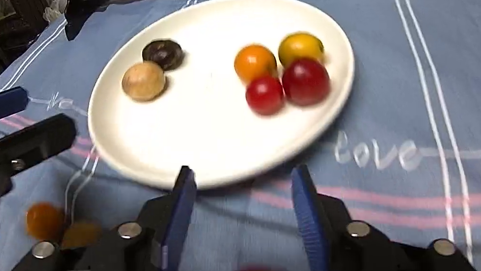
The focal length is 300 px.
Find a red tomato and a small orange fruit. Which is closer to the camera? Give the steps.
Red tomato: at (305, 78), depth ≈ 22.6 cm
Small orange fruit: at (254, 61), depth ≈ 25.4 cm
Depths: 22.6 < 25.4
Answer: red tomato
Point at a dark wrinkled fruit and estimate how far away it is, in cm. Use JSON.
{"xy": [163, 52], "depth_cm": 31.1}
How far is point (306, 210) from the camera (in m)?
0.10
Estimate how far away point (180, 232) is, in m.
0.09
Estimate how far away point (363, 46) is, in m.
0.28
